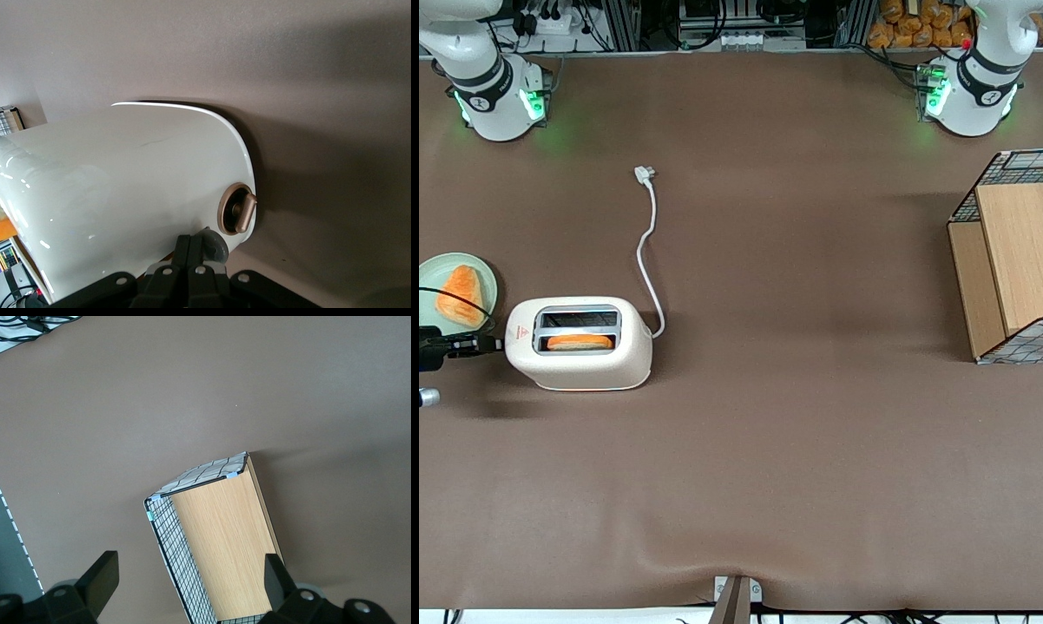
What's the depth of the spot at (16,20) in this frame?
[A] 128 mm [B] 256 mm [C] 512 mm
C
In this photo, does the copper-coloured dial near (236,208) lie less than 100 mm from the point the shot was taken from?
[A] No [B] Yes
A
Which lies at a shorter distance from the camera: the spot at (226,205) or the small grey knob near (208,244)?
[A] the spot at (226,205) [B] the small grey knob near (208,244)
B
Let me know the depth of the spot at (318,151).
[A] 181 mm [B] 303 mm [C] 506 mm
A
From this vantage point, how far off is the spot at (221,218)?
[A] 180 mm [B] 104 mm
A
